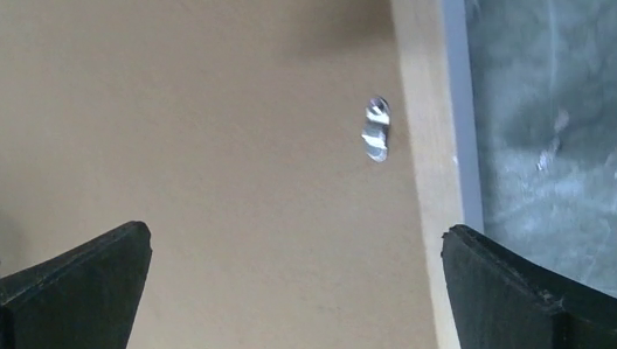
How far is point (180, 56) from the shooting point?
0.754ft

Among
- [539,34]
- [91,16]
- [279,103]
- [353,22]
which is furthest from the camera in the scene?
[91,16]

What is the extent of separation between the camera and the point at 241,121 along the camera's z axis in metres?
0.23

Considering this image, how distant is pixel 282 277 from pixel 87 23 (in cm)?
16.1

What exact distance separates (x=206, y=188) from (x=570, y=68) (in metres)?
0.17

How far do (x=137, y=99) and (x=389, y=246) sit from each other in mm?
147

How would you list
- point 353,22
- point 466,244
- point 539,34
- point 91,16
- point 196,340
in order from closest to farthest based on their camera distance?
1. point 466,244
2. point 539,34
3. point 353,22
4. point 91,16
5. point 196,340

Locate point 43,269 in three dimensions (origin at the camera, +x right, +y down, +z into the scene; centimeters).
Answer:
(-5.5, 2.0, 10.5)

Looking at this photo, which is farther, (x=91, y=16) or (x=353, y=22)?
(x=91, y=16)

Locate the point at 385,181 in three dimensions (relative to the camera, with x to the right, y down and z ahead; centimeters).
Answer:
(3.0, 0.3, 19.9)

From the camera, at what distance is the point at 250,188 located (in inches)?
9.51

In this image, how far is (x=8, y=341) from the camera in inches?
3.25

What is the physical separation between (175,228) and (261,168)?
8.4 cm

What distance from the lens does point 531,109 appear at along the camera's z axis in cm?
15.9

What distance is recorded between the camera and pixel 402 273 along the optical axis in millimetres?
214

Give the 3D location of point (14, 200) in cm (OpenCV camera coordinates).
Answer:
(-22.5, 2.0, 38.8)

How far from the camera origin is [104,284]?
119mm

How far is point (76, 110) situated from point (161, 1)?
0.10m

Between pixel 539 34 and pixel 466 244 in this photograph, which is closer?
pixel 466 244

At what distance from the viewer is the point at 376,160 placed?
0.647 ft

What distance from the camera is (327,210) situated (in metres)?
0.22

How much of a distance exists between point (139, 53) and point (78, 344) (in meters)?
0.17

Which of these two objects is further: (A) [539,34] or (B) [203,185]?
(B) [203,185]
